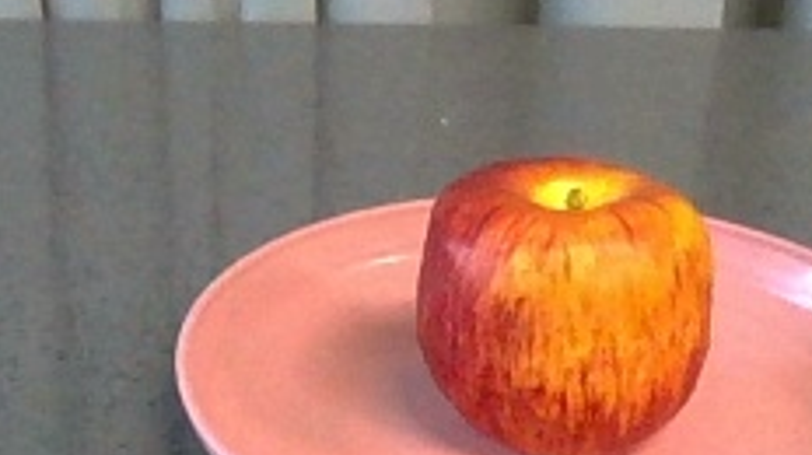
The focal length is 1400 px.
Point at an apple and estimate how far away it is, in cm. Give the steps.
Location: (565, 264)
Opposite edges: (418, 311), (708, 311)
Apparent size = 708 - 418 = 290 px
True size ≈ 6.7 cm
Distance from the camera = focal length * true size / apparent size = 1400 * 6.7 / 290 = 32.3 cm
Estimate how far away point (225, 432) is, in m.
0.319
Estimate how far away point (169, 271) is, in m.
0.451
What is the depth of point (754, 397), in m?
0.370
